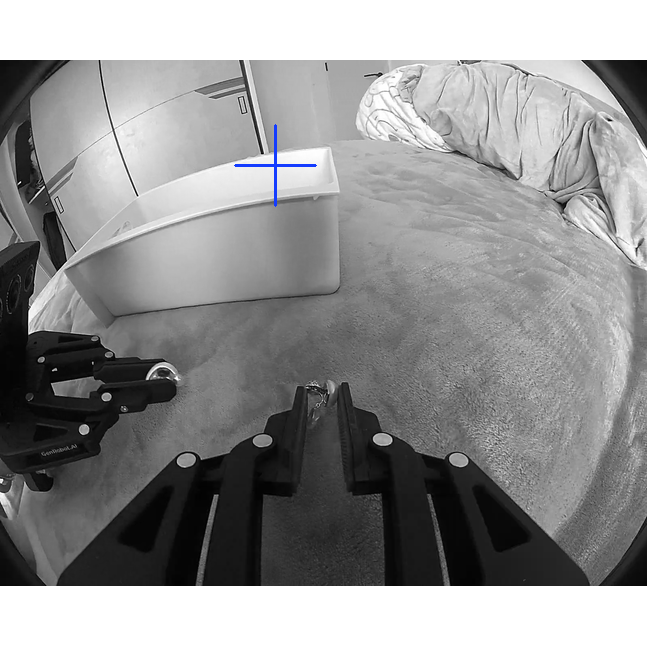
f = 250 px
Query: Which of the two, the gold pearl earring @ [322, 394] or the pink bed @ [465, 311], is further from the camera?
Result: pink bed
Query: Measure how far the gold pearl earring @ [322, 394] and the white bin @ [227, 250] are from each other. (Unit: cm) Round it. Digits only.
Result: 12
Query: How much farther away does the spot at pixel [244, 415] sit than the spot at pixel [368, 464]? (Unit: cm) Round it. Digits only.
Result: 6
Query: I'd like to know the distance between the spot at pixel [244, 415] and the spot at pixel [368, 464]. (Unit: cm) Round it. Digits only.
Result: 9
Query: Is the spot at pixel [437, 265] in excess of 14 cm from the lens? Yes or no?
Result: Yes
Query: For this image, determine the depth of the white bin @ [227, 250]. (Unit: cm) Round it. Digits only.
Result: 17
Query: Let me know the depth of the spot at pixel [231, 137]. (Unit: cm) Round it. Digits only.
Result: 121
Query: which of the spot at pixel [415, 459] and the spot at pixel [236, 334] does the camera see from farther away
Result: spot at pixel [236, 334]
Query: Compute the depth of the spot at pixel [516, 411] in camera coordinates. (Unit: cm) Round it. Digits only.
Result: 10
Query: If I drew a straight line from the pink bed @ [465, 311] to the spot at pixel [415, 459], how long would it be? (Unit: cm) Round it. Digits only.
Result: 13
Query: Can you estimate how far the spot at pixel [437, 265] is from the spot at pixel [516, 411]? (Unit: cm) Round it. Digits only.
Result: 14
